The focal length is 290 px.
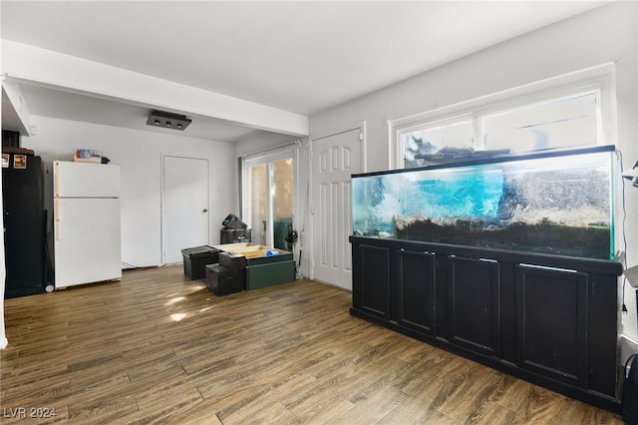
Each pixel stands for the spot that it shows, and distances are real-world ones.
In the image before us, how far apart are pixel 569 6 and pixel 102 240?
565 cm

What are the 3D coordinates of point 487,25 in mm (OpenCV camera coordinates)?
(1294, -1432, 2203)

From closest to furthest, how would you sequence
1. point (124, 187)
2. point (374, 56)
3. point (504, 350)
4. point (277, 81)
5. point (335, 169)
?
point (504, 350)
point (374, 56)
point (277, 81)
point (335, 169)
point (124, 187)

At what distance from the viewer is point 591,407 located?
5.35 ft

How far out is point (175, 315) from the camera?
118 inches

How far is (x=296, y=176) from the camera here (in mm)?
4734

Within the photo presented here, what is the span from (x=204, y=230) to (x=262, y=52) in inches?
171

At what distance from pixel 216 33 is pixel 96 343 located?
2709mm

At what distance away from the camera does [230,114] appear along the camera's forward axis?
11.8 ft

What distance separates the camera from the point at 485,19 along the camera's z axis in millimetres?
2129

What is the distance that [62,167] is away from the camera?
391cm

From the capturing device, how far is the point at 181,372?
198 cm

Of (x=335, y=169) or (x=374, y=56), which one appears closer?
(x=374, y=56)

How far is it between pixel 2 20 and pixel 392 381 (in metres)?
3.72

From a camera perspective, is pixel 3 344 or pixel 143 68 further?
pixel 143 68

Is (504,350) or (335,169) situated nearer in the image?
(504,350)

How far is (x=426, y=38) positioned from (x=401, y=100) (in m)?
0.88

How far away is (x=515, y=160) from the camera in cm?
190

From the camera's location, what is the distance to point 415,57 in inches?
105

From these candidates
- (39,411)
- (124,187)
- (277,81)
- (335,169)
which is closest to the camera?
(39,411)

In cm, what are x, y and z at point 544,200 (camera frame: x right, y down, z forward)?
(142, -8, 181)

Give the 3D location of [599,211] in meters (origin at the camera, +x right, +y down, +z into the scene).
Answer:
(1.59, -0.01, 1.63)

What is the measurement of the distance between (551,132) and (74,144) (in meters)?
6.16
